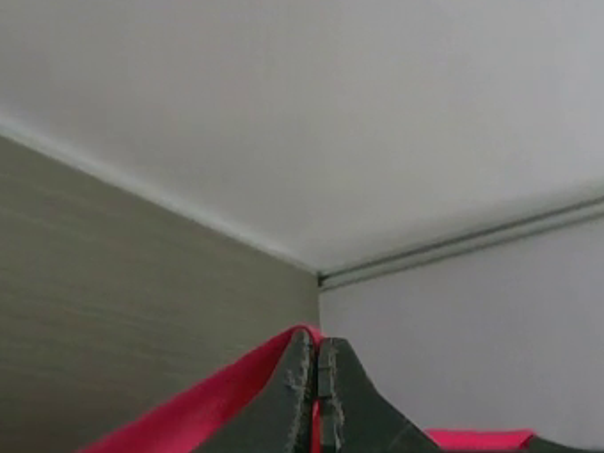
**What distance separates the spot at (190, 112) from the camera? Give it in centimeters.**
69.0 centimeters

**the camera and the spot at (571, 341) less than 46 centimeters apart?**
no

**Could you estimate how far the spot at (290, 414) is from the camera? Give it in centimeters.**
9.2 centimeters

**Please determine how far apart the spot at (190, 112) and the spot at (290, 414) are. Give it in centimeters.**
62.2 centimeters

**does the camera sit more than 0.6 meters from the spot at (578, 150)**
yes

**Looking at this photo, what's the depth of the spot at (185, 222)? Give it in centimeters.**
88.0 centimeters

